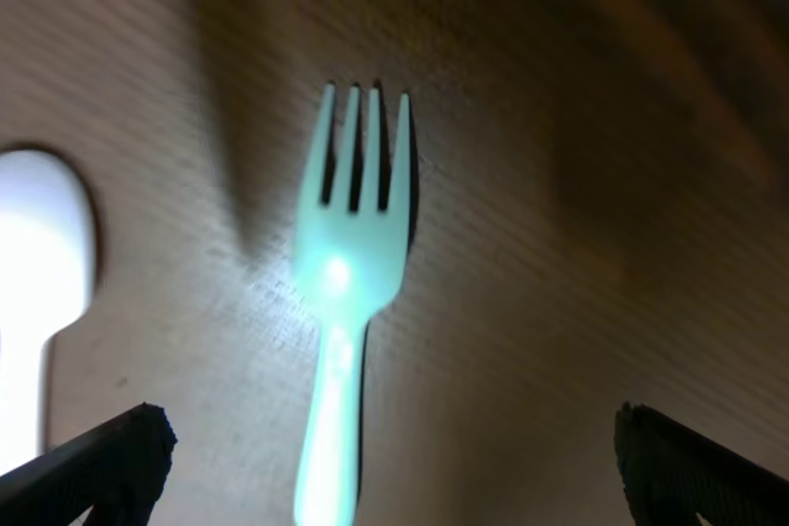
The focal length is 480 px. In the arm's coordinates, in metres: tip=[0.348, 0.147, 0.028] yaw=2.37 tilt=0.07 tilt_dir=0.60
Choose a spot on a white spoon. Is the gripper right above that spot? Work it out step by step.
White spoon: at (15, 233)
Going straight down, the gripper lands at: (387, 316)
Offset right in the image ≈ -0.094 m
Offset up in the image ≈ 0.023 m
Image right, in the arm's axes = (cos(yaw), sin(yaw)) = (cos(2.37), sin(2.37)) = (-0.717, 0.697)
Image up, in the arm's axes = (-sin(yaw), cos(yaw)) = (-0.697, -0.717)
Move = offset right × image right + offset up × image up = -0.094 × (-0.717, 0.697) + 0.023 × (-0.697, -0.717) = (0.051, -0.082) m
Target = tip + move = (0.348, 0.147) + (0.051, -0.082) = (0.399, 0.065) m
Distance to move = √(0.051² + (-0.082)²) = 0.097 m
Lined up (within 0.02 m)? 0.097 ≥ 0.02, so no
